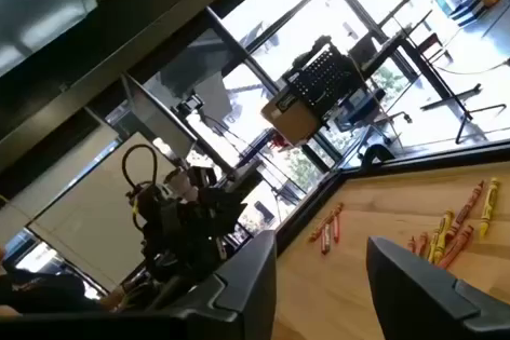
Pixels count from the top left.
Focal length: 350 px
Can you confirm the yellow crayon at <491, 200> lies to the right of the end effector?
Yes
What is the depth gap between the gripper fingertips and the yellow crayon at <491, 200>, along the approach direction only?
About 27 cm
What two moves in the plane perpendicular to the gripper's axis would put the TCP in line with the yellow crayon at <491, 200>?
Right by 21 cm and down by 10 cm
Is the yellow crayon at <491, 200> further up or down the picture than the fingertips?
Up
